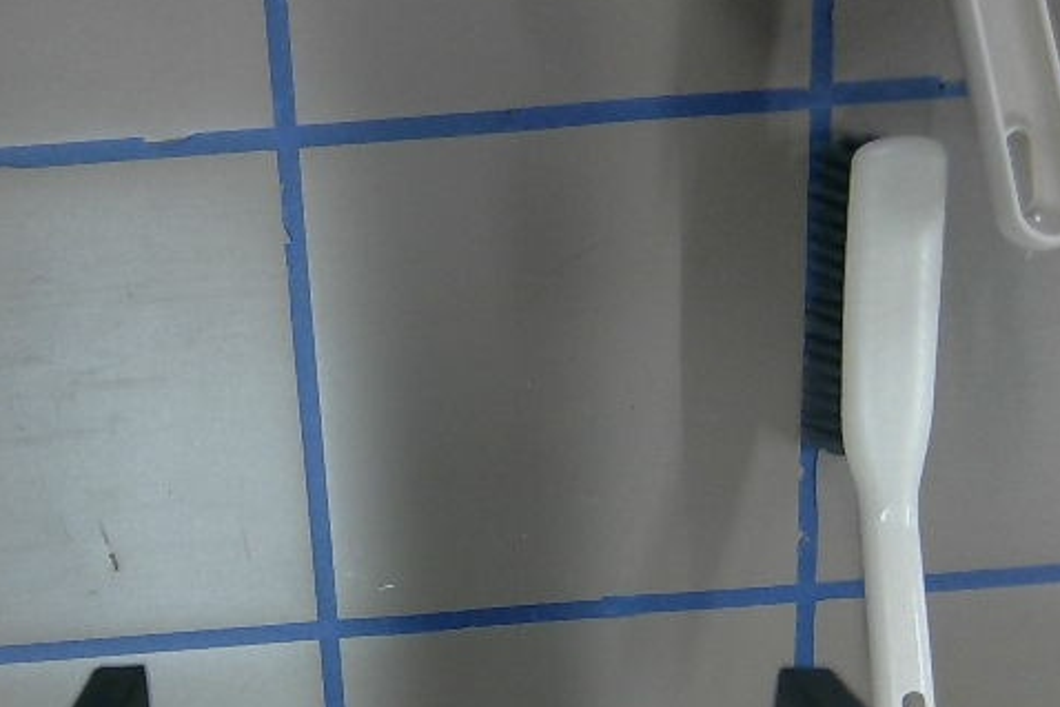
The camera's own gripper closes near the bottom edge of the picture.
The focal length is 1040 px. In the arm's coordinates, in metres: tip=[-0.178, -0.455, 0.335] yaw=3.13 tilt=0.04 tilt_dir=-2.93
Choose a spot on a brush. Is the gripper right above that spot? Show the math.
Brush: pixel (885, 424)
Where the gripper would land: (398, 383)
Offset right in the picture ≈ 0.206 m
Offset up in the picture ≈ -0.014 m
Picture right, in the arm's axes = (cos(yaw), sin(yaw)) = (cos(3.13), sin(3.13)) = (-1.000, 0.012)
Picture up, in the arm's axes = (-sin(yaw), cos(yaw)) = (-0.012, -1.000)
Move = offset right · picture right + offset up · picture up = 0.206 · (-1.000, 0.012) + (-0.014) · (-0.012, -1.000) = (-0.206, 0.016) m
New position = tip + move = (-0.178, -0.455) + (-0.206, 0.016) = (-0.384, -0.439) m
Distance to move = √((-0.206)² + 0.016²) = 0.207 m
Lined up (within 0.02 m)? 0.207 ≥ 0.02, so no
